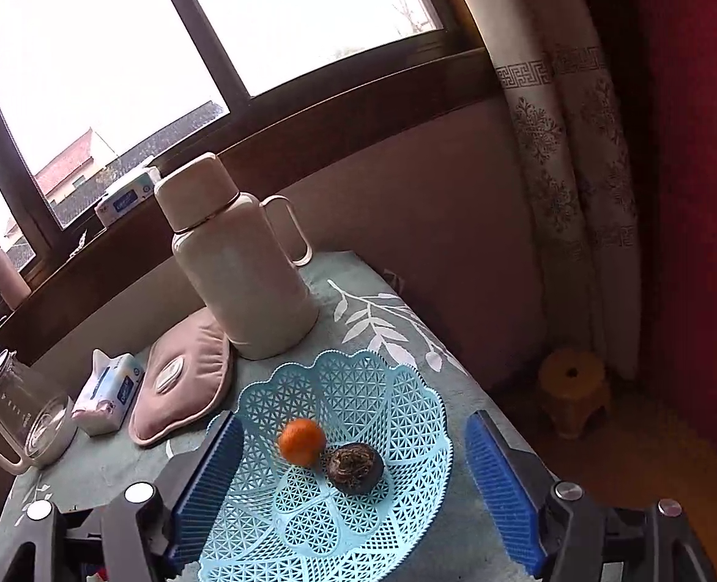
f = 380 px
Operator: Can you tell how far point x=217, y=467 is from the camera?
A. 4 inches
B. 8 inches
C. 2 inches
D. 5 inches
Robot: A
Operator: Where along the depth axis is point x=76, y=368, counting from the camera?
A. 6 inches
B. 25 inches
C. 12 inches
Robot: B
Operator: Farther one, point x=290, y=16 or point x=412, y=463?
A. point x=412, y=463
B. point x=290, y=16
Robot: B
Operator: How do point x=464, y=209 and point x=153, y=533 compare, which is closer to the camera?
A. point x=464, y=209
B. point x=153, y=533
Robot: B
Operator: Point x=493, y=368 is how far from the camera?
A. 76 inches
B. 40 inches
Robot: B
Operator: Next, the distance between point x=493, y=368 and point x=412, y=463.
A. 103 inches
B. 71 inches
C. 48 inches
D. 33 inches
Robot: D
